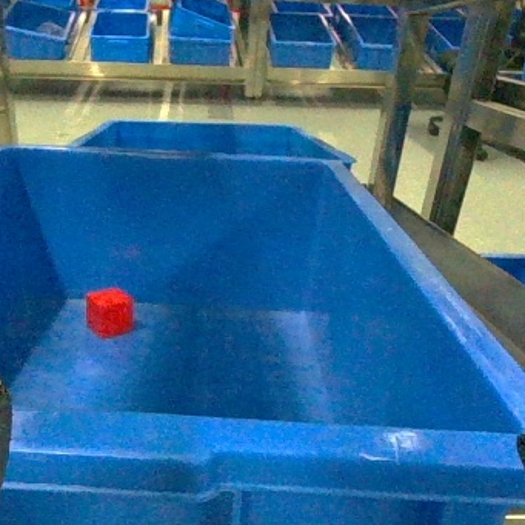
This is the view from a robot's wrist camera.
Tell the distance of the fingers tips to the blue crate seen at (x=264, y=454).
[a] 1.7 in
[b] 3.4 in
b
